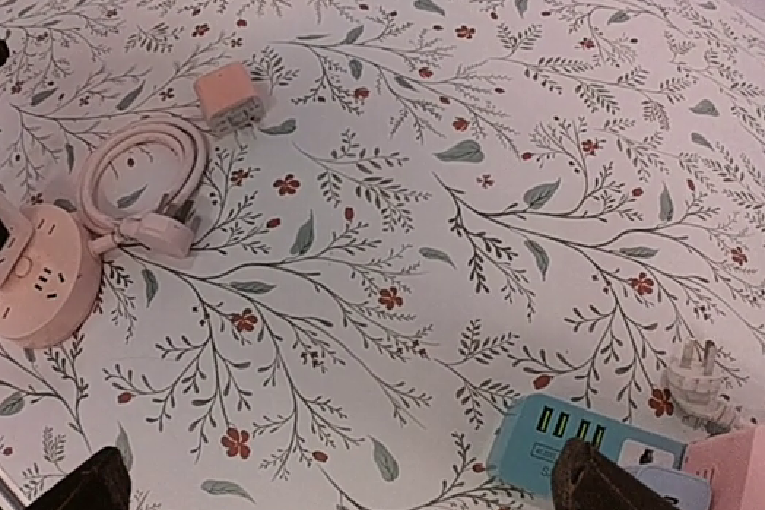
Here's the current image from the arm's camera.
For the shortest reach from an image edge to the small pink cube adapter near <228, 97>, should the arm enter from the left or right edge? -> Left.
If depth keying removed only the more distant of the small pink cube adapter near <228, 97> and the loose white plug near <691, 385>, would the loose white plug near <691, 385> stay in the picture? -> Yes.
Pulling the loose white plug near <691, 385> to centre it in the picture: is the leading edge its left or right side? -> Left.
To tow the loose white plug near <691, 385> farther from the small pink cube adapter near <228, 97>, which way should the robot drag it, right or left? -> Right.
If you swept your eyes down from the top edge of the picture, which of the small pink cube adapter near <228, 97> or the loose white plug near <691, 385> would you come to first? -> The small pink cube adapter.
